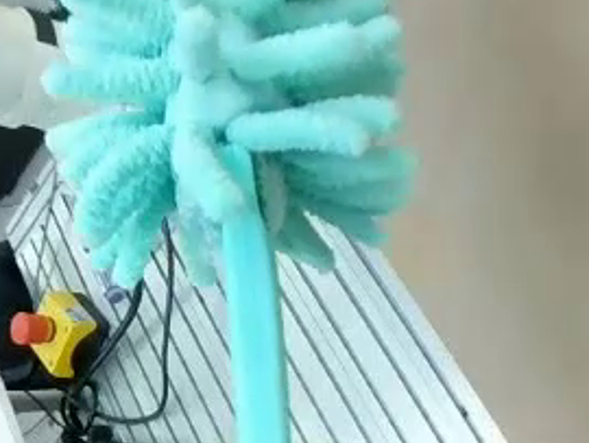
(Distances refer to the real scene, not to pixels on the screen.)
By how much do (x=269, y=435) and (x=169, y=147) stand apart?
0.056 metres

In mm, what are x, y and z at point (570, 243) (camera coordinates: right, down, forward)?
(152, 10, 420)

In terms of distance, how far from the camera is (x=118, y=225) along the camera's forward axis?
15.7 centimetres

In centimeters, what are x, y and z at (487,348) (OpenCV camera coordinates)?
(11.3, 7.1, 44.8)

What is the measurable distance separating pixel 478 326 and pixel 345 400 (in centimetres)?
23.6

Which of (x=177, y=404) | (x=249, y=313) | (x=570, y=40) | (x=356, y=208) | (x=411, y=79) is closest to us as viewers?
(x=249, y=313)

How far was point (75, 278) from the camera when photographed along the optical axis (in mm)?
919

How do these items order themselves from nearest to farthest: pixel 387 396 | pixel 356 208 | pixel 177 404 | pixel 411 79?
pixel 356 208 → pixel 411 79 → pixel 387 396 → pixel 177 404

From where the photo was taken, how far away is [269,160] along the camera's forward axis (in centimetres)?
14.5

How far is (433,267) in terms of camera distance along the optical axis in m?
0.478

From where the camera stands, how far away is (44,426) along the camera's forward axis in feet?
2.877

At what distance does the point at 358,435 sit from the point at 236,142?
549mm

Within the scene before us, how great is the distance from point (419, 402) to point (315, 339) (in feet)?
0.391

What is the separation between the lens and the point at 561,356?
0.418 m

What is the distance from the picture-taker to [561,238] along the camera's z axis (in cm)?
42.5

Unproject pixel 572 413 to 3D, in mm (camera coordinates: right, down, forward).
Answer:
(154, 100, 408)

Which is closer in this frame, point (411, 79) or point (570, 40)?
point (570, 40)

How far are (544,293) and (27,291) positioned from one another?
741 mm

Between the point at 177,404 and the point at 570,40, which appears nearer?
the point at 570,40

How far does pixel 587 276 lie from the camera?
0.413 meters

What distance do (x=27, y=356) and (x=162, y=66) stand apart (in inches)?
32.53

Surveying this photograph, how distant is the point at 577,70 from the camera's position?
424mm

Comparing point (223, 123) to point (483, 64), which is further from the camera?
point (483, 64)
